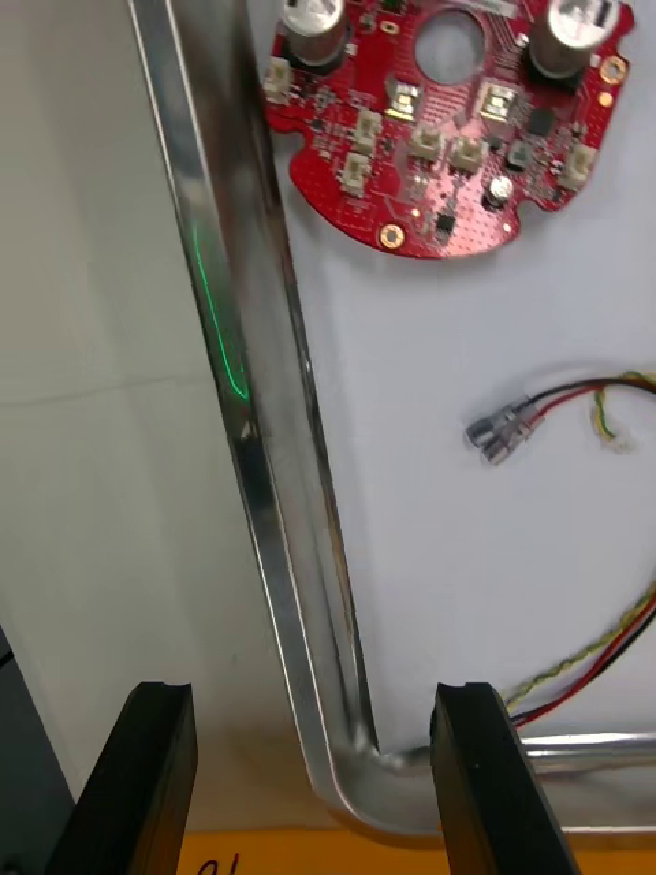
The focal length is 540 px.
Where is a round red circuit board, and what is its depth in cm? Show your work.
Position in the image: (450, 122)
Endpoints: (274, 130), (606, 130)
Span in pixels = 606 − 274 = 332 px
Real span ≈ 8.7 cm
Depth = focal length × real span ÷ span in pixels = 540 × 8.7 ÷ 332 = 14.2 cm
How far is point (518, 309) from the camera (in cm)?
16.5
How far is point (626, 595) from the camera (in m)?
0.192
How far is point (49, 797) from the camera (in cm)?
26.4
